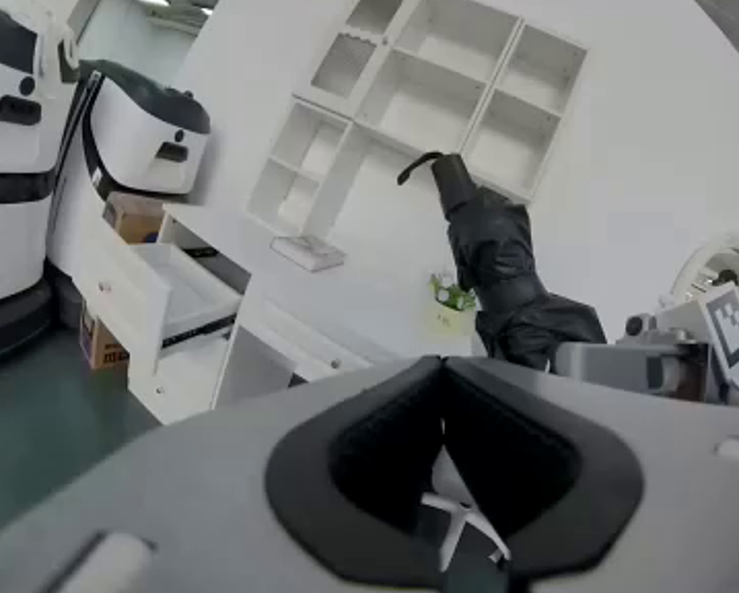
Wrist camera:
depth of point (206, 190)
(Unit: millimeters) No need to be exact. 1617
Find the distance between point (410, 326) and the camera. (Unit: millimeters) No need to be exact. 960
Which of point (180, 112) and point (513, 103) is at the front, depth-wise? point (513, 103)
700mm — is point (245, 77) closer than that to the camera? nope
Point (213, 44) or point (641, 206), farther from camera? point (213, 44)
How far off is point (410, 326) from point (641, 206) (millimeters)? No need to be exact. 1141
